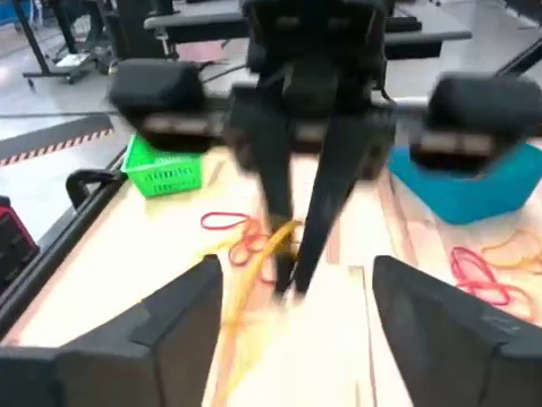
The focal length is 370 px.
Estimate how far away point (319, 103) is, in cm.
16.5
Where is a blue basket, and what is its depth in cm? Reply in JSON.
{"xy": [465, 201], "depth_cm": 40.0}
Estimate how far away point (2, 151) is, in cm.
276.2
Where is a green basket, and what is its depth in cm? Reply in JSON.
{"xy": [163, 174], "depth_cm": 51.6}
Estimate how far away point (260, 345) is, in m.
0.331
